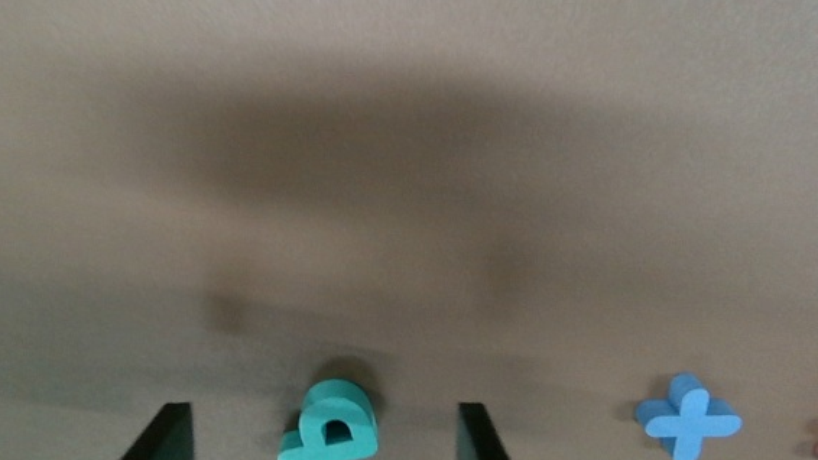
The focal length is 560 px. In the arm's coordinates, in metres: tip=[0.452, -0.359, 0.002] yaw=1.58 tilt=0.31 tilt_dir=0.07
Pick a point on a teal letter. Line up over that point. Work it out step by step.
Teal letter: pixel (328, 426)
Where the gripper would land: (324, 422)
Gap right in the image: about 0.001 m
Gap up in the image: about -0.008 m
Image right, in the arm's axes = (cos(yaw), sin(yaw)) = (cos(1.58), sin(1.58)) = (-0.009, 1.000)
Image up, in the arm's axes = (-sin(yaw), cos(yaw)) = (-1.000, -0.009)
Move = gap right * image right + gap up * image up = 0.001 * (-0.009, 1.000) + (-0.008) * (-1.000, -0.009) = (0.008, 0.001) m
Target = tip + move = (0.452, -0.359) + (0.008, 0.001) = (0.460, -0.358) m
Distance to move = sqrt(0.008^2 + 0.001^2) = 0.008 m
Lined up already (within 0.02 m)? 0.008 < 0.02, so yes
